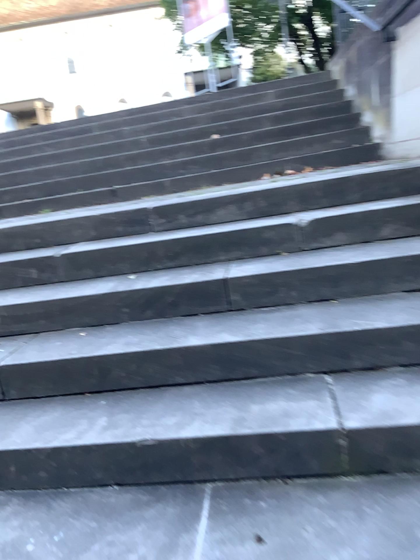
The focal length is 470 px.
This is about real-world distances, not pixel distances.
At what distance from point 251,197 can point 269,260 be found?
550 mm

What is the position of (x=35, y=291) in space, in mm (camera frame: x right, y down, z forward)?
(-817, 80, 2193)

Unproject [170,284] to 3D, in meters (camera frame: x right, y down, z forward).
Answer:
(-0.16, 0.04, 1.94)

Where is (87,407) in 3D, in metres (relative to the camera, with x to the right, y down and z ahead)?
(-0.42, 0.46, 1.61)

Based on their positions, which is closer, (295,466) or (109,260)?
(295,466)

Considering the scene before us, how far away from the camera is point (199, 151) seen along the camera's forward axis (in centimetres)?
446

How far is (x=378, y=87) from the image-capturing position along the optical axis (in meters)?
3.95

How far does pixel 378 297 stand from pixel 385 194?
0.67 metres

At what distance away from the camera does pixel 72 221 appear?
2.69 m

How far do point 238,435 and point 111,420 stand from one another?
44 cm

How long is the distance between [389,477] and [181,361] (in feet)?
2.38

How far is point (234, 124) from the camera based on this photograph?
4.79m

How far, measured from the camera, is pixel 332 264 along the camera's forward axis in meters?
1.81

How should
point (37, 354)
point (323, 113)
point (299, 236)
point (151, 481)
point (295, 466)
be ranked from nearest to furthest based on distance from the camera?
point (295, 466), point (151, 481), point (37, 354), point (299, 236), point (323, 113)

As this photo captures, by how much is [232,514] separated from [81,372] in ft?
2.49

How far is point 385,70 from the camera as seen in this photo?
3793 millimetres

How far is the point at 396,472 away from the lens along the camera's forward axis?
1249mm

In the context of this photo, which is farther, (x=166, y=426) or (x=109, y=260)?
(x=109, y=260)

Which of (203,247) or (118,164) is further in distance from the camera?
(118,164)

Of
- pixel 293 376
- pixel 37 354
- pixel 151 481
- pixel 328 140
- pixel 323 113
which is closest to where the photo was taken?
pixel 151 481

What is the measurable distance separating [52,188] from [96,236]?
2215 mm

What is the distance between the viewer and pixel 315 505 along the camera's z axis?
1.20 meters

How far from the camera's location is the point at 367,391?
55.7 inches
